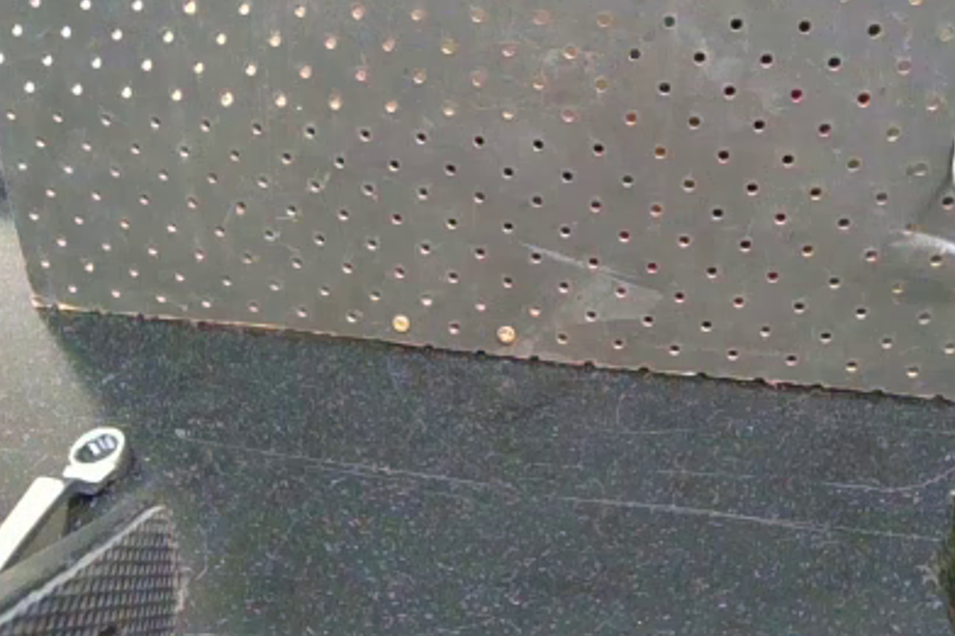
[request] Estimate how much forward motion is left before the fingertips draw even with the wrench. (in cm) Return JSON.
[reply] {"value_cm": 17.3}
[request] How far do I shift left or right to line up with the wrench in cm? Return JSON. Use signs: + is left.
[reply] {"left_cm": 19.5}
